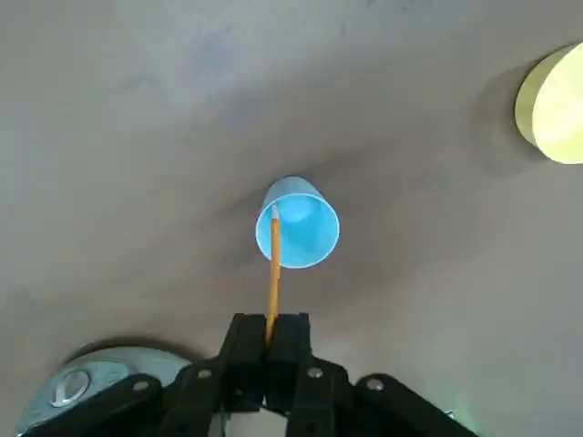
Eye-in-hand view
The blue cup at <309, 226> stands 7.6 cm high.
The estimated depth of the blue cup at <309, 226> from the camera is 38.4 cm.
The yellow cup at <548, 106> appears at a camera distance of 37.2 cm.
